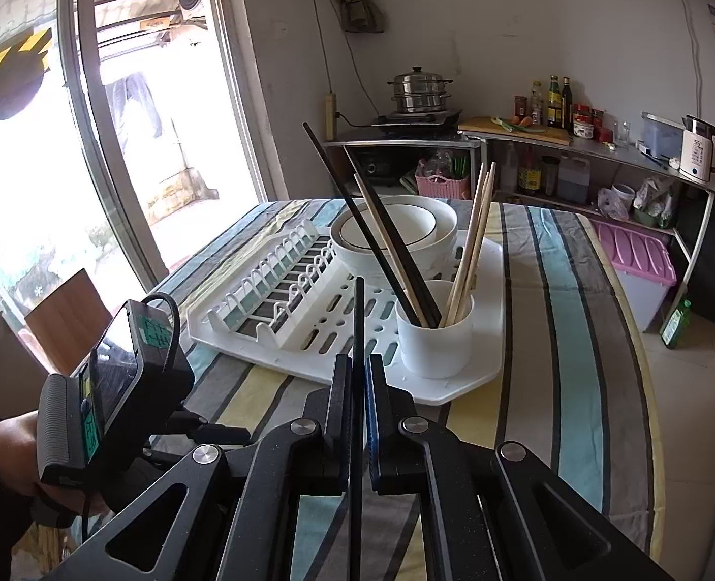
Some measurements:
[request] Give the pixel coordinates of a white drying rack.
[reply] <459, 387>
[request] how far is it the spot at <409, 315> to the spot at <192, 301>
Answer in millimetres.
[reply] Roughly 352 millimetres.
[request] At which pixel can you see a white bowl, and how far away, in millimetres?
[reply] <414, 228>, 387 millimetres
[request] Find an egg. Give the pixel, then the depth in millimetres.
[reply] Not found.
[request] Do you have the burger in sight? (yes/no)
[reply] No.
